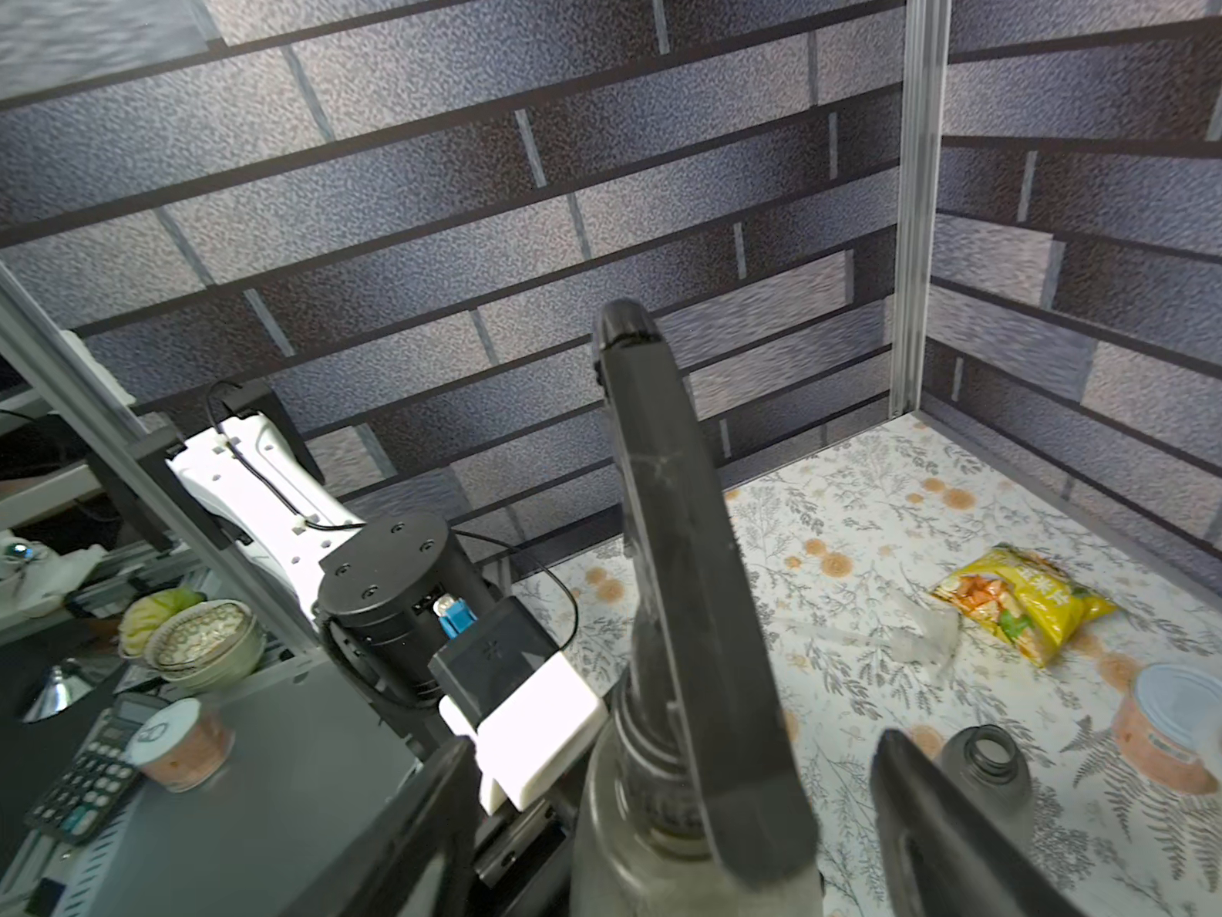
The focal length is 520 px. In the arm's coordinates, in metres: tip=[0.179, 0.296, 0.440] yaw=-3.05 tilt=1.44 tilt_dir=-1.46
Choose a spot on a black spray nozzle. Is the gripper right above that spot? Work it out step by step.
Black spray nozzle: at (670, 520)
Spot straight below the gripper: (674, 762)
Error right in the picture ≈ 0.008 m
Error up in the picture ≈ 0.010 m
Picture right, in the arm's axes = (cos(yaw), sin(yaw)) = (cos(-3.05), sin(-3.05)) = (-0.996, -0.091)
Picture up, in the arm's axes = (-sin(yaw), cos(yaw)) = (0.091, -0.996)
Move = error right · picture right + error up · picture up = 0.008 · (-0.996, -0.091) + 0.010 · (0.091, -0.996) = (-0.007, -0.011) m
New position = tip + move = (0.179, 0.296) + (-0.007, -0.011) = (0.172, 0.285) m
Distance to move = √((-0.007)² + (-0.011)²) = 0.013 m
Lined up (within 0.02 m)? 0.013 < 0.02, so yes
